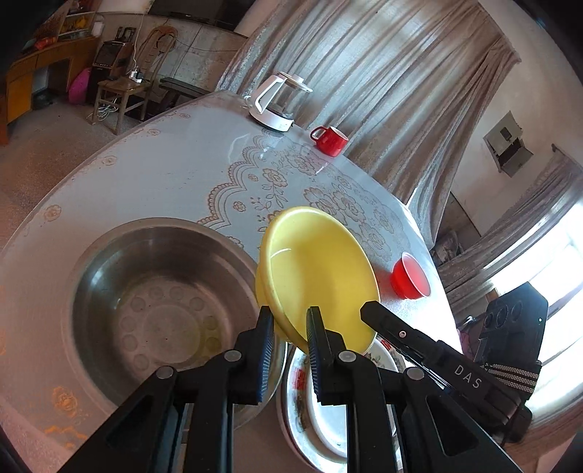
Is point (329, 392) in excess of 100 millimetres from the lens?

No.

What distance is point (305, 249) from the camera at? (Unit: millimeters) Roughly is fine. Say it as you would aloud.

One hundred eighty-nine millimetres.

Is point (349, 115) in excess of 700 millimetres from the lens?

Yes.

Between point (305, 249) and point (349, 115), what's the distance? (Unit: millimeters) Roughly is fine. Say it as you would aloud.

One thousand eight hundred thirty-five millimetres.

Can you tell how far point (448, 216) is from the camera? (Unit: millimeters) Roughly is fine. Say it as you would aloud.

Two thousand two hundred forty-two millimetres.

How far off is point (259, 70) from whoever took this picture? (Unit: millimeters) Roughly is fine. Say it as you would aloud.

One thousand two hundred ninety-seven millimetres.

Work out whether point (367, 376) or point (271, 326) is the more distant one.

Point (271, 326).

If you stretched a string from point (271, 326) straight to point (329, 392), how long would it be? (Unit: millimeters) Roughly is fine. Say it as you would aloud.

Forty-six millimetres.

